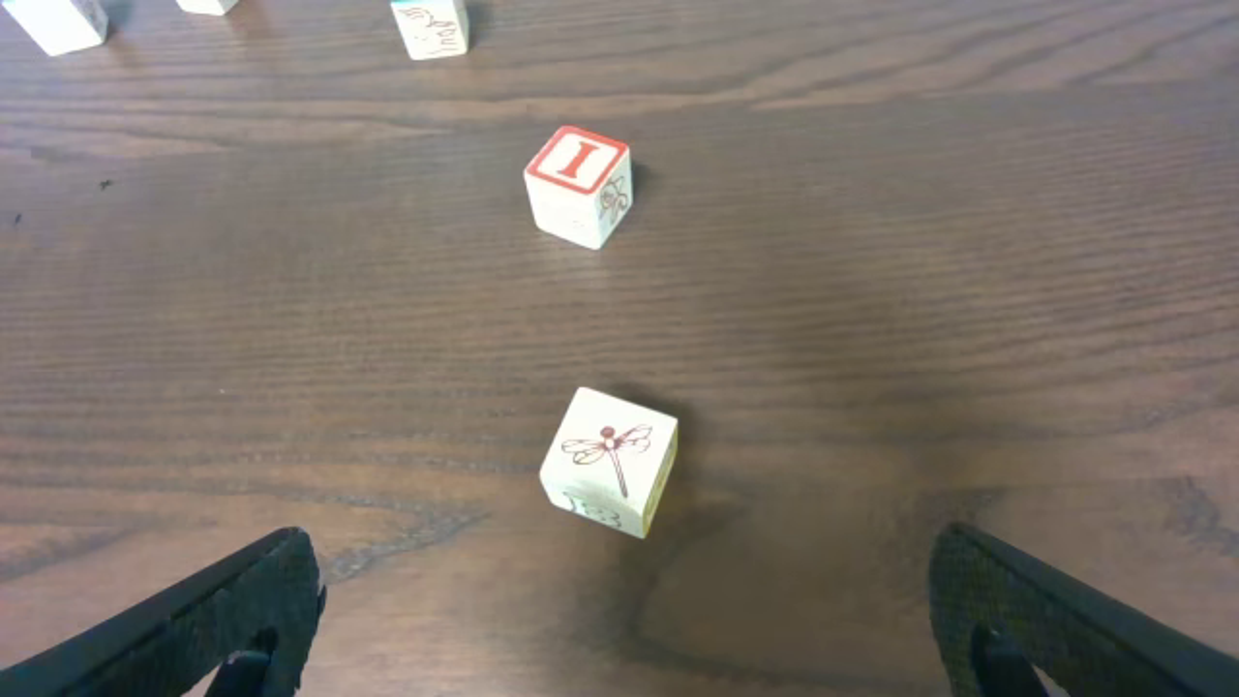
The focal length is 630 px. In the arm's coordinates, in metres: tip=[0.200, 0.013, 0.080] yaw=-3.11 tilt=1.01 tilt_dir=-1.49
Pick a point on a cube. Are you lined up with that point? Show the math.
Cube: at (608, 461)
Spot straight below the gripper: (639, 655)
Error right in the picture ≈ -0.007 m
Error up in the picture ≈ 0.044 m
Picture right, in the arm's axes = (cos(yaw), sin(yaw)) = (cos(-3.11), sin(-3.11)) = (-1.000, -0.032)
Picture up, in the arm's axes = (-sin(yaw), cos(yaw)) = (0.032, -1.000)
Move = error right · picture right + error up · picture up = -0.007 · (-1.000, -0.032) + 0.044 · (0.032, -1.000) = (0.008, -0.044) m
Goal = tip + move = (0.200, 0.013) + (0.008, -0.044) = (0.208, -0.031) m
Length of the move = √(0.008² + (-0.044)²) = 0.045 m
Lined up (within 0.02 m)? 0.045 ≥ 0.02, so no
